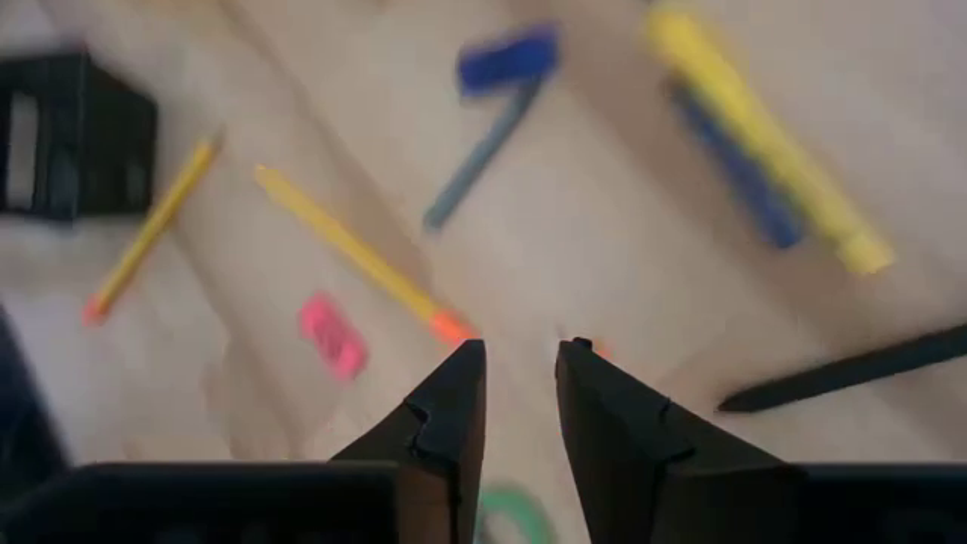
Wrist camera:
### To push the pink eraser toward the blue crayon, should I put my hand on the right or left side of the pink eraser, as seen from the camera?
left

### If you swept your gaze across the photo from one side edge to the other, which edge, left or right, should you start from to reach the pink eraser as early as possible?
left

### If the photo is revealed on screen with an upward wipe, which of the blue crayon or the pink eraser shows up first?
the pink eraser

